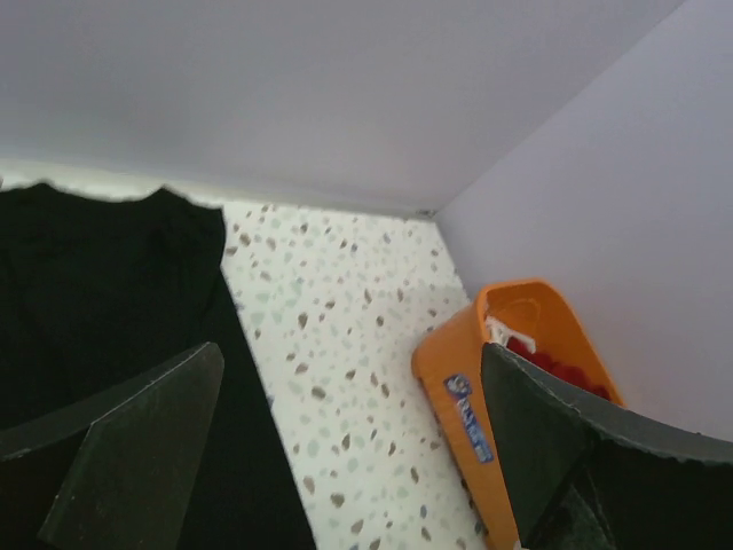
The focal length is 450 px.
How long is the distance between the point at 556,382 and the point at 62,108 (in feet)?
1.779

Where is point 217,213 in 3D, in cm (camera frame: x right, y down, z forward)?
(-20.9, -8.7, 59.3)

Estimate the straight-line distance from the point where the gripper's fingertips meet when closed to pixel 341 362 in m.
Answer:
0.478

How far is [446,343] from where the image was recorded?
0.634 metres

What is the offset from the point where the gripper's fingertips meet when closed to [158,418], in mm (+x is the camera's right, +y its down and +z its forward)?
(-42, 8, -45)

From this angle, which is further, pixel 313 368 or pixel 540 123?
pixel 540 123

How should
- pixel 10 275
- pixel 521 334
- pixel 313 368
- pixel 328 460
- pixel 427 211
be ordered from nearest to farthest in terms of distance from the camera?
1. pixel 10 275
2. pixel 328 460
3. pixel 313 368
4. pixel 521 334
5. pixel 427 211

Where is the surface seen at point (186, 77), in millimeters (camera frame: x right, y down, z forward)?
(-201, -215, 472)

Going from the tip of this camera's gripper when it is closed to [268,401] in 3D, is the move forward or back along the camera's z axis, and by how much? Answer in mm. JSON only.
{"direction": "forward", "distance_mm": 374}

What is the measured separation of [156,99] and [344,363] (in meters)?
0.394

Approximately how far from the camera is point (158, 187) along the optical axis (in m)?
0.575

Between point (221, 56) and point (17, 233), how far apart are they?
27.3 cm

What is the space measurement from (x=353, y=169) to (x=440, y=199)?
10.92 inches

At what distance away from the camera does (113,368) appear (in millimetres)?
435

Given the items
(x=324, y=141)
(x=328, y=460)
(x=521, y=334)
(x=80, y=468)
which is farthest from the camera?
(x=521, y=334)

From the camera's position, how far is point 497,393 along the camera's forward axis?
130mm

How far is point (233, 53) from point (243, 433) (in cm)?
40.5

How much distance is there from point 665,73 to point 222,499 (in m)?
0.826

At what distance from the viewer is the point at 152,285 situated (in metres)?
0.500

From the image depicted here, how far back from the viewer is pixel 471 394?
59.6cm

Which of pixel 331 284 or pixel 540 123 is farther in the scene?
pixel 540 123

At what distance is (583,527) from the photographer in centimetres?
7.9

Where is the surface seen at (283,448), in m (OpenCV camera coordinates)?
(-0.102, 0.192, 0.503)

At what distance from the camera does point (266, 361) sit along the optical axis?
0.547m

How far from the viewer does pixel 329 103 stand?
578mm

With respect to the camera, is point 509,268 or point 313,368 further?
point 509,268

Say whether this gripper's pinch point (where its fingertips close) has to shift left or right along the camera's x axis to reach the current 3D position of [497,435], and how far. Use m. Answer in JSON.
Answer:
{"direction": "right", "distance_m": 0.045}
